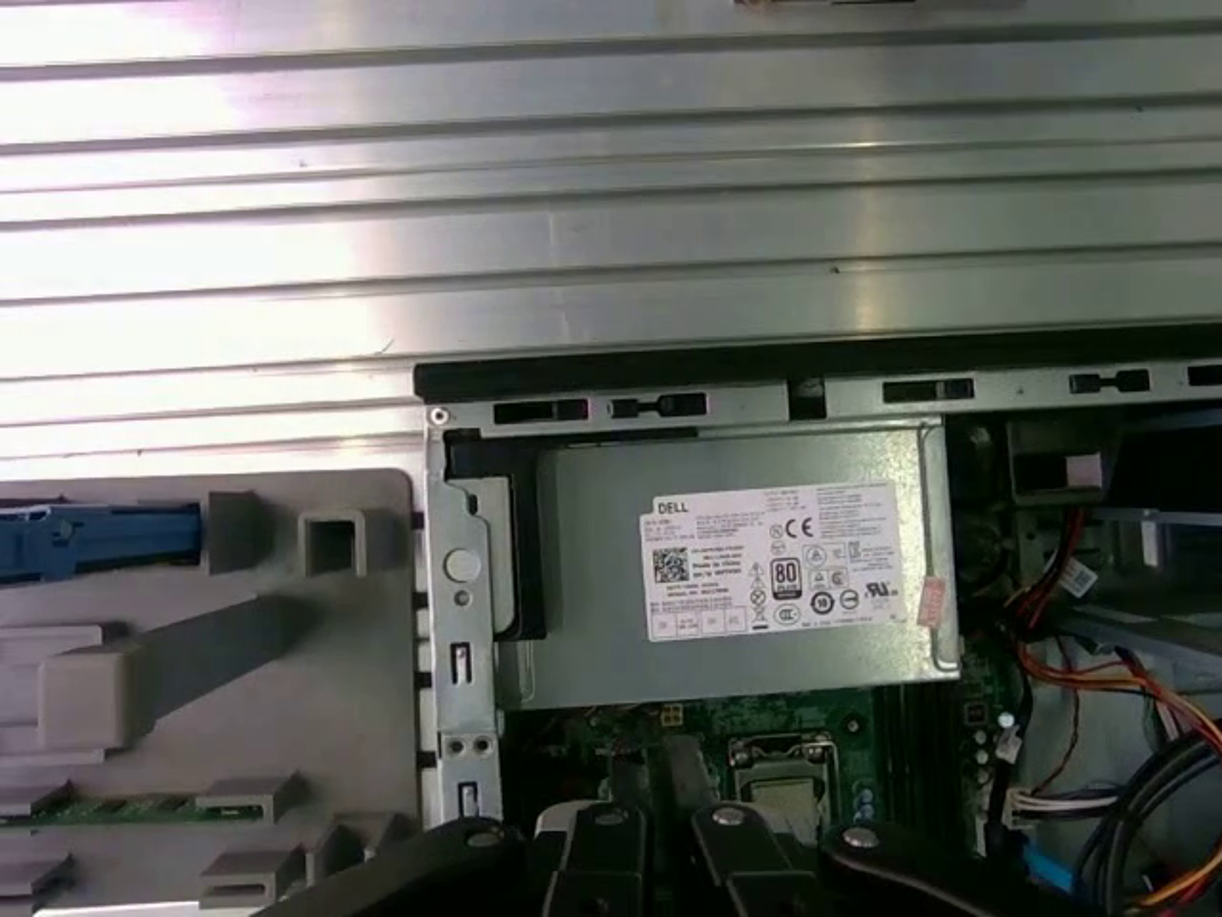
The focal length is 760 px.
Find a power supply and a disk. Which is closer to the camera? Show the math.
Power supply: at (745, 562), depth ≈ 22.3 cm
Disk: at (96, 541), depth ≈ 26.5 cm
Depths: 22.3 < 26.5
Closer: power supply
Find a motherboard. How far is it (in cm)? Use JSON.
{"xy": [631, 730], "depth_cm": 35.7}
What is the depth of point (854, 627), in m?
0.223
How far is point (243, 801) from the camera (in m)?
0.341
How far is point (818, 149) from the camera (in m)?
0.390
